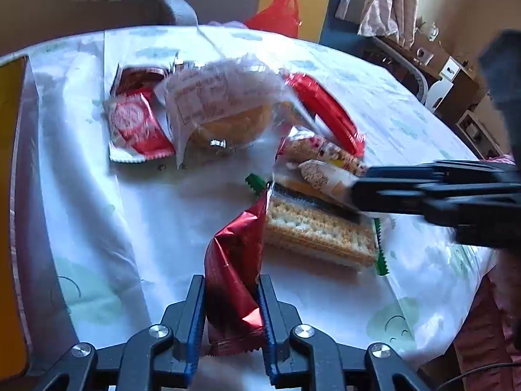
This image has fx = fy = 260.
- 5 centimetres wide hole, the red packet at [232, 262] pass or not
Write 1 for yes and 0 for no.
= 1
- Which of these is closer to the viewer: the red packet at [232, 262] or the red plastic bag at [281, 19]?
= red packet
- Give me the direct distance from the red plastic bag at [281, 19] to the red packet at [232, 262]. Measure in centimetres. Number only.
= 79.3
